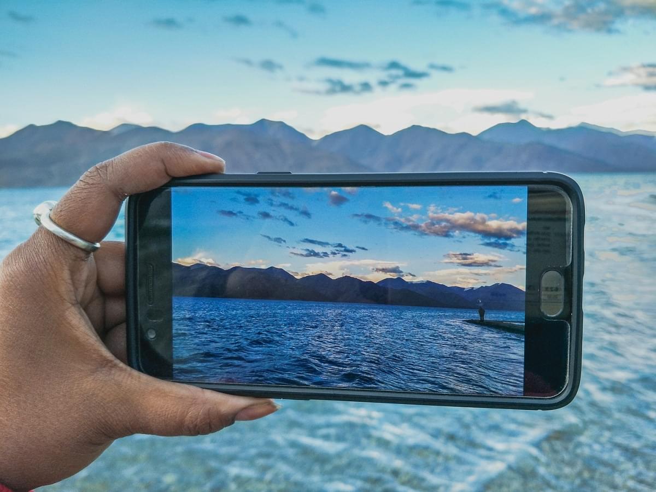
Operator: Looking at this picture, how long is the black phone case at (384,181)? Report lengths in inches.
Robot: 6.0 inches
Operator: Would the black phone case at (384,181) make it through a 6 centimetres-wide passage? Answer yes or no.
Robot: No
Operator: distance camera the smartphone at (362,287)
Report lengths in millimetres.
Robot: 258 millimetres
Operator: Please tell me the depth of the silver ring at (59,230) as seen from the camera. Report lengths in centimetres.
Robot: 23.8 centimetres
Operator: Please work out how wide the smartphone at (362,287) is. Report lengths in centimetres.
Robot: 7.7 centimetres
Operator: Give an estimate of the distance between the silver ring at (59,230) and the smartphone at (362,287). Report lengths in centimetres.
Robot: 10.2 centimetres
